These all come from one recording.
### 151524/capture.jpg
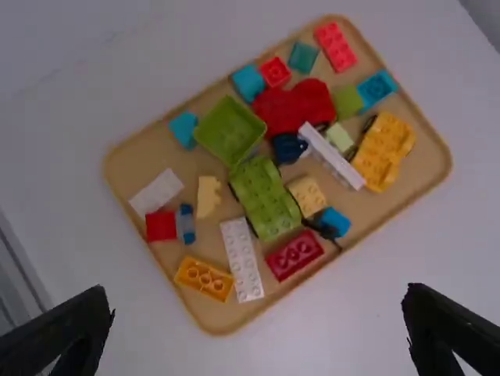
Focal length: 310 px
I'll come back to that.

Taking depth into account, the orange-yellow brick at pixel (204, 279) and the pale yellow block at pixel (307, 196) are 6 in apart.
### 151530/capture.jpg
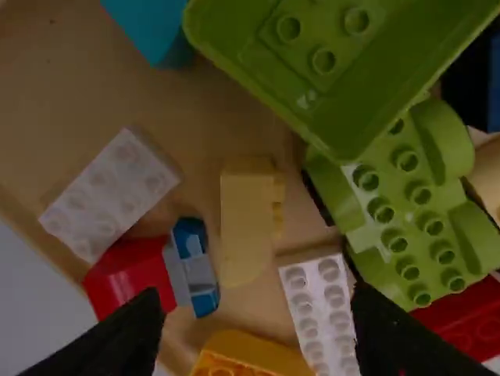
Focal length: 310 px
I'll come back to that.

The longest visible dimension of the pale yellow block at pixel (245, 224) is 2 in.
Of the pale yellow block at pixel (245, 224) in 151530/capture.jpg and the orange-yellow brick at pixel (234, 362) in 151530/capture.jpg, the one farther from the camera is the orange-yellow brick.
